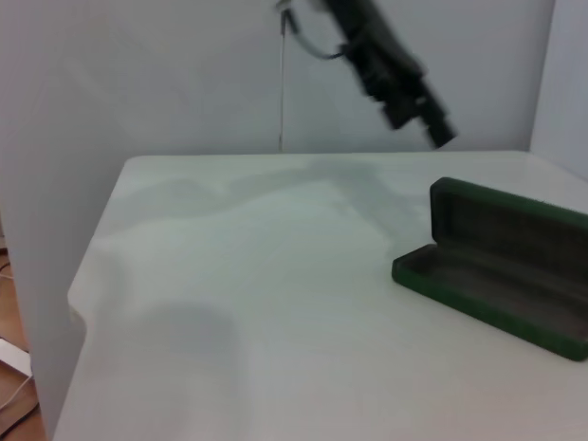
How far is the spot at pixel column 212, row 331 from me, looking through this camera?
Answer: 40.9 centimeters, roughly.
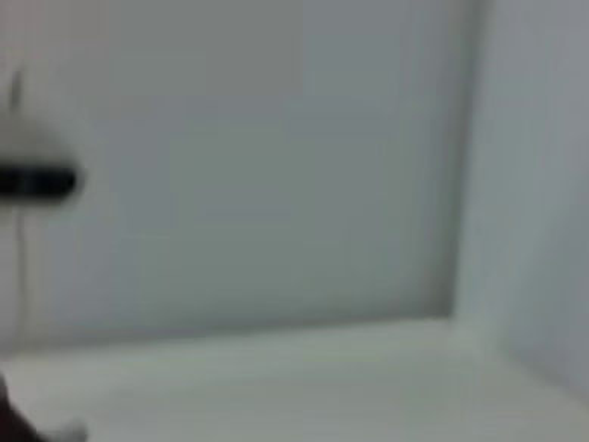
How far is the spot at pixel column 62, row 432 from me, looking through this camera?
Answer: 62.8 centimeters, roughly.
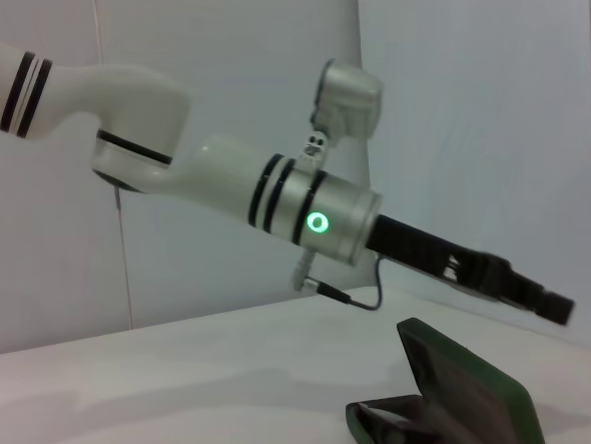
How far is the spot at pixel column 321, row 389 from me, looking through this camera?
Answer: 55.7 centimeters, roughly.
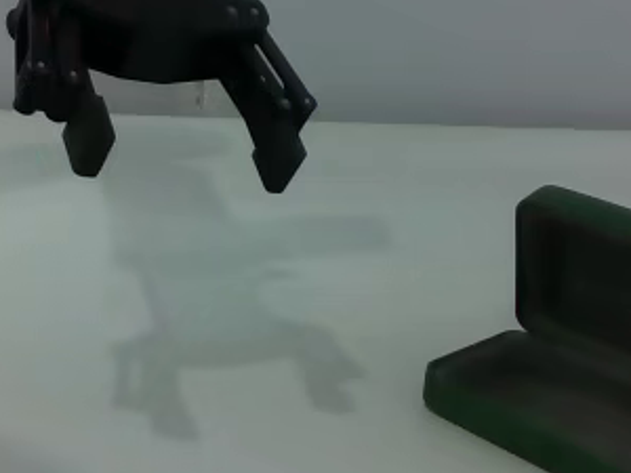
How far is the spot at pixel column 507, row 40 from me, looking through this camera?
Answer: 93.1 centimeters, roughly.
